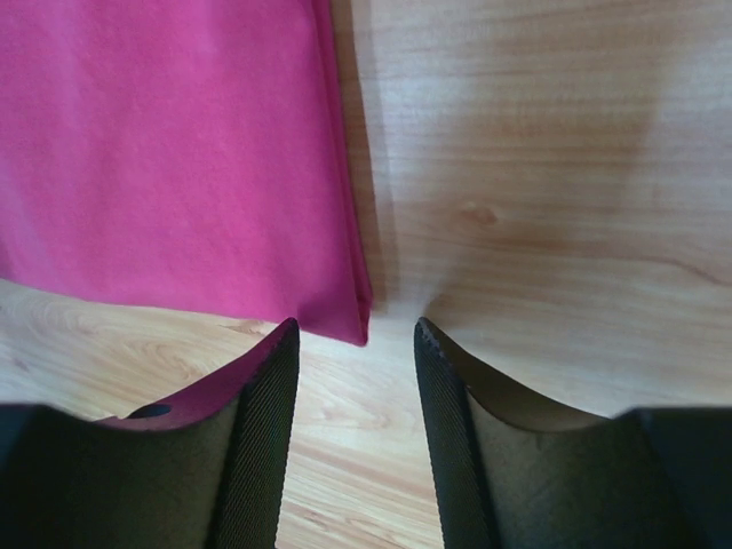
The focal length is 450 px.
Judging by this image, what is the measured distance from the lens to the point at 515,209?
4.58 inches

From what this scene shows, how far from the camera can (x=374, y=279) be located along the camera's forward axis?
0.149m

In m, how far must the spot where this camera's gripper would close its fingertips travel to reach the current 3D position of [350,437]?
0.075

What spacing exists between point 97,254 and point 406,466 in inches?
6.09

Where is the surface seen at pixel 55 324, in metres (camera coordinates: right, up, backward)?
(-0.192, -0.033, -0.276)

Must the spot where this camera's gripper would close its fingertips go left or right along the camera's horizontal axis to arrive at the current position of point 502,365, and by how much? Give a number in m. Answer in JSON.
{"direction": "right", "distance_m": 0.047}

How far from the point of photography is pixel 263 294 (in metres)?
0.155

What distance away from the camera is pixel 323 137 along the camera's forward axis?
0.120m

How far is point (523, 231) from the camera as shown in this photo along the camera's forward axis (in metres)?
0.119

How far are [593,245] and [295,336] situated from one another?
0.090 m

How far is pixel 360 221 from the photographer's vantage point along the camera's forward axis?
139 mm

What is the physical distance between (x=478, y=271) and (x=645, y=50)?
65 mm

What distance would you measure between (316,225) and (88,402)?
11.13 inches

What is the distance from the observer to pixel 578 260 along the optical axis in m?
0.116

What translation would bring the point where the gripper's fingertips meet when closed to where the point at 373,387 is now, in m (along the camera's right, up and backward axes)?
(0.006, -0.025, -0.027)

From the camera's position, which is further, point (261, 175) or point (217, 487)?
point (261, 175)

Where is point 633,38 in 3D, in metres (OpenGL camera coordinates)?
(0.055, 0.047, -0.088)

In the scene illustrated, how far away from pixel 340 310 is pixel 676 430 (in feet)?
0.385

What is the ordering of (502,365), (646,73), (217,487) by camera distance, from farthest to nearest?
(502,365), (646,73), (217,487)

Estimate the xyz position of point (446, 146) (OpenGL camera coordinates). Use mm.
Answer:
(22, 33, -116)

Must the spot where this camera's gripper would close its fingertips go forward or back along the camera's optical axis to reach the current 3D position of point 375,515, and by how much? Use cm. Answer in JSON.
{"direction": "forward", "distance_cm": 7.7}

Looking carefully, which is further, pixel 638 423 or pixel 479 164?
pixel 479 164

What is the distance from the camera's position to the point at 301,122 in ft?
0.390

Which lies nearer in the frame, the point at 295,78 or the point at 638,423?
the point at 638,423

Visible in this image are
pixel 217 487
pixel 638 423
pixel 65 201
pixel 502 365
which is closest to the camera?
pixel 638 423

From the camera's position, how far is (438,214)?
0.127 metres

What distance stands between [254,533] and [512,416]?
0.188 ft
